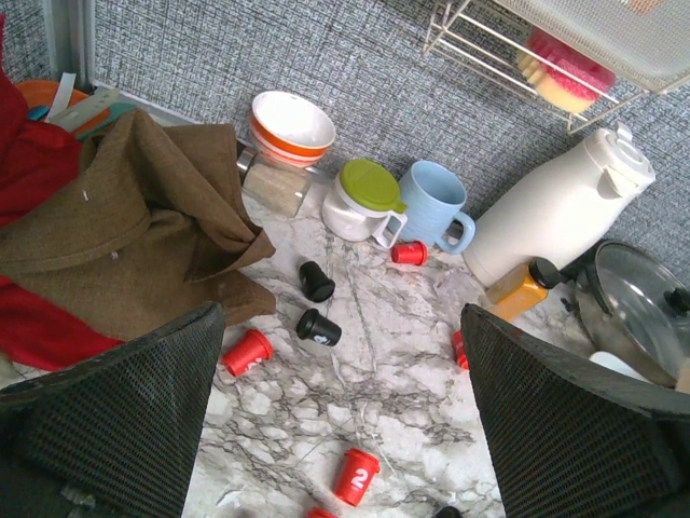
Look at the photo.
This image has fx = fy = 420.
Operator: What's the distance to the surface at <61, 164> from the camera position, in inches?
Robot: About 17.3 inches from the camera.
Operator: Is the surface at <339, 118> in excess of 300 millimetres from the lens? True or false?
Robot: true
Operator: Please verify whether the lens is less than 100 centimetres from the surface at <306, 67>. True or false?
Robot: true
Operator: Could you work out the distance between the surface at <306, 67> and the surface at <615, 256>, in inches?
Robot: It's about 24.1 inches.
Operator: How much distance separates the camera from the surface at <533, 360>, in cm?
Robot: It's 9.2 centimetres away.
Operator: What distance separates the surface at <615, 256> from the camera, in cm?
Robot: Looks like 74.1 centimetres.
